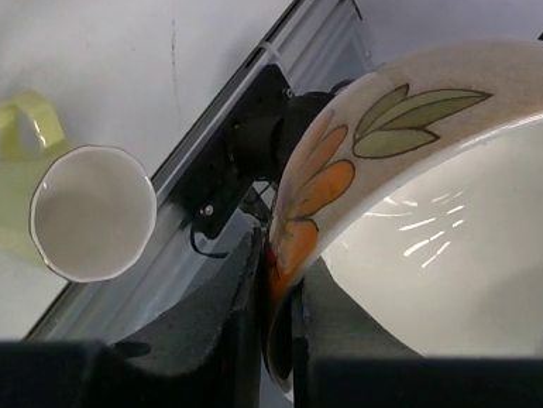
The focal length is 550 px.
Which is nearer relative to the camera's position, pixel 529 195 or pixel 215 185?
pixel 529 195

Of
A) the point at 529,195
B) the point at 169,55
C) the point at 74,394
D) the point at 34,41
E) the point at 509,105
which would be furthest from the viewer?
the point at 169,55

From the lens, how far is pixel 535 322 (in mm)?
174

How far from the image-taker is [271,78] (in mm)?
602

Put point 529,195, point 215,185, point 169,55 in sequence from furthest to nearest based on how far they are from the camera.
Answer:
point 215,185
point 169,55
point 529,195

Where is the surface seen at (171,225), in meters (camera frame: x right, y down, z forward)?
(-0.092, 0.019, 0.521)

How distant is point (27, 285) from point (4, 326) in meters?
0.032

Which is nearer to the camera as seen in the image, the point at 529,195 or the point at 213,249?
the point at 529,195

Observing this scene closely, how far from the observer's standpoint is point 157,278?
514 millimetres

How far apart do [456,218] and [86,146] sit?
0.757 ft

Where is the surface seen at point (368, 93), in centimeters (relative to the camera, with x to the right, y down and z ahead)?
(2.1, -2.4, 11.7)

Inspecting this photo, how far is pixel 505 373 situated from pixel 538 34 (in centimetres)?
71.2

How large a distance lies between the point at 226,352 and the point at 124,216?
30.9 cm

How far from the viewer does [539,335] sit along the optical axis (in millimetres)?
173

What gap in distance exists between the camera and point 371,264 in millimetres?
178

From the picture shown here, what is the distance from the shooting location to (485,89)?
9.8cm

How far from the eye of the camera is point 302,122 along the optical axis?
475mm

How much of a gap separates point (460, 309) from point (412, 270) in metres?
0.021

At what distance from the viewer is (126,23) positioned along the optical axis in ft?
1.540

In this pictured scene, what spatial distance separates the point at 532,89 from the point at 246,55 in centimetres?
51.5

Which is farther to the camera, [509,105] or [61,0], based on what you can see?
[61,0]

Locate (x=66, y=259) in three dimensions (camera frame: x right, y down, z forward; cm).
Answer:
(-12.6, 3.4, 34.9)

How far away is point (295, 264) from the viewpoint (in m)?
0.104
